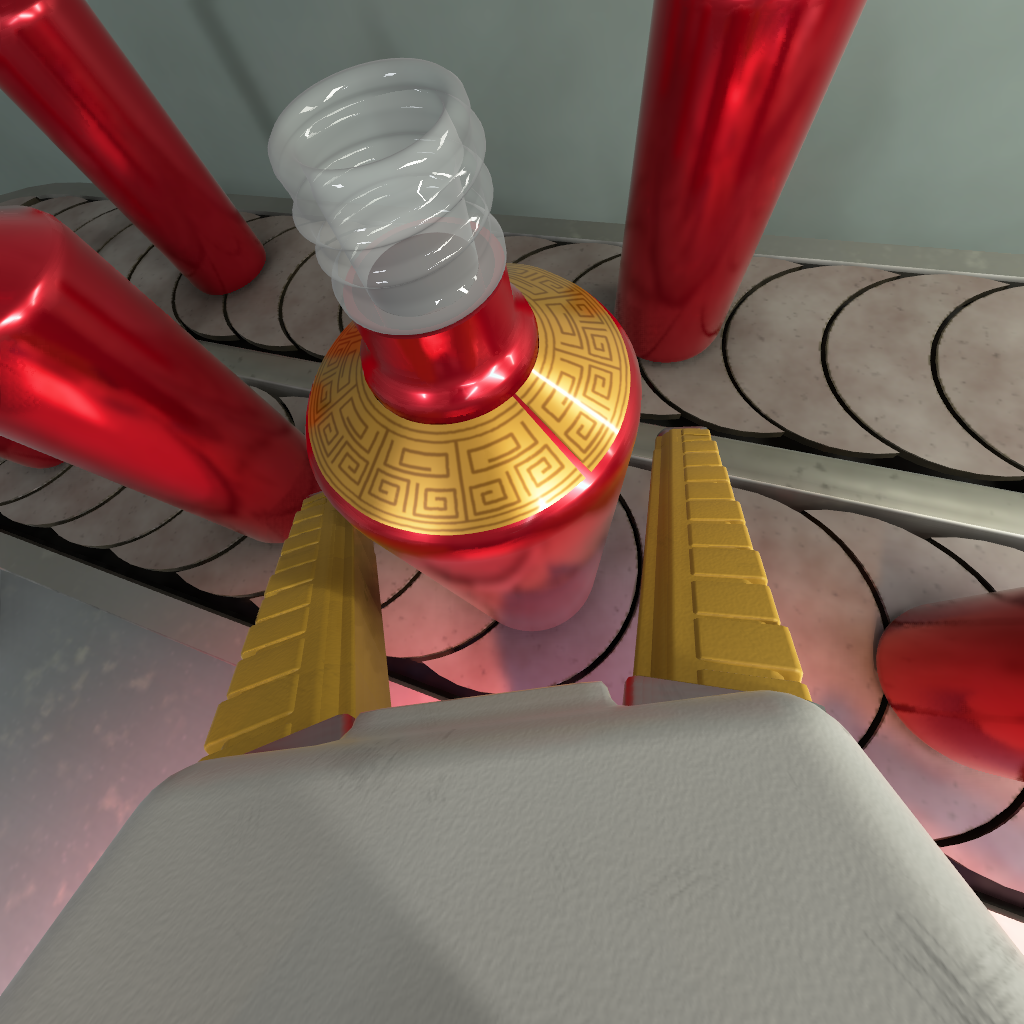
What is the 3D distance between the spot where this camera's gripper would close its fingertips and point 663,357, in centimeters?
21.2

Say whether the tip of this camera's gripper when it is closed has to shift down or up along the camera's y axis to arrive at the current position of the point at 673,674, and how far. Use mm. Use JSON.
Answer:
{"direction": "down", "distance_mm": 35}

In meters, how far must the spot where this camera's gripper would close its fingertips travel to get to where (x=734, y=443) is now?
0.20

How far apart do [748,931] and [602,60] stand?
0.67 m

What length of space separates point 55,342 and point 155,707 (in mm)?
313

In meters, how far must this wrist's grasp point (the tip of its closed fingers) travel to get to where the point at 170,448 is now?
0.16

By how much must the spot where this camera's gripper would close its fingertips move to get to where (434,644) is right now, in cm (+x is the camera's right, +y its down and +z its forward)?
(-4.8, 9.6, 9.3)

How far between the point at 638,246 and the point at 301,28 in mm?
603

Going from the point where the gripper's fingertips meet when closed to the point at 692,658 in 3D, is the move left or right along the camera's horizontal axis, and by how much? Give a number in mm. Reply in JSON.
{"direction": "right", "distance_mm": 31}

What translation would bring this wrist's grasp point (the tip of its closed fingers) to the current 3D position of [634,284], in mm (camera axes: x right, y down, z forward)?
(85, -142, 101)

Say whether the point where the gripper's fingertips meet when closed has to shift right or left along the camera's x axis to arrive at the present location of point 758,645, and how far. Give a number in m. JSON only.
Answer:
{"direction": "right", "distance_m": 0.041}

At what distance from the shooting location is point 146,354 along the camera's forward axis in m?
0.17

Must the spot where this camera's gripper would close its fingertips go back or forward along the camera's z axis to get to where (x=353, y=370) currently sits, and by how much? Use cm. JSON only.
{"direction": "back", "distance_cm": 8.0}

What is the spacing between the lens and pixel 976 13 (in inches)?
13.55

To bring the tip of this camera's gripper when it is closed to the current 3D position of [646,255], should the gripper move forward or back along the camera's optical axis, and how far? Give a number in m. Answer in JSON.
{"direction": "forward", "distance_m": 0.077}

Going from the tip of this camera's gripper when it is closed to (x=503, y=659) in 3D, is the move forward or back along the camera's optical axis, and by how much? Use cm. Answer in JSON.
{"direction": "forward", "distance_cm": 8.4}

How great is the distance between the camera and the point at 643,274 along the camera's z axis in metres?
0.26

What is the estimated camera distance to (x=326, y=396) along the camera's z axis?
0.304ft

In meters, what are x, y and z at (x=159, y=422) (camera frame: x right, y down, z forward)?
(-0.158, -0.040, 0.180)

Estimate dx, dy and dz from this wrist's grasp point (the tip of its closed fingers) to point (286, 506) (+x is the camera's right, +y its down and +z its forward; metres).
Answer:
(-0.146, 0.007, 0.097)
